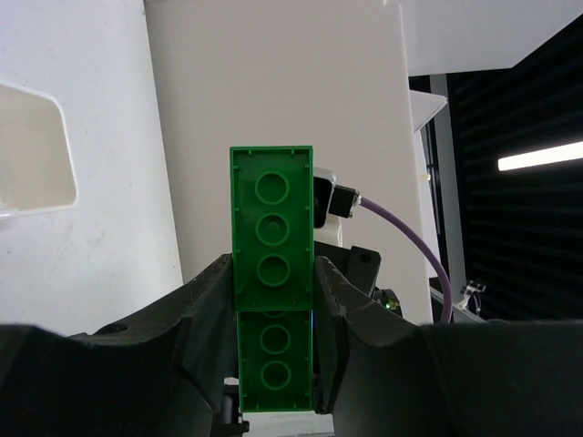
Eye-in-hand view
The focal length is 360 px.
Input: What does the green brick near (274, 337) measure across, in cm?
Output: 3.0
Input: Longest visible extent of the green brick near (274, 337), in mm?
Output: 44
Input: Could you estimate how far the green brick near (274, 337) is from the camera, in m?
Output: 0.151
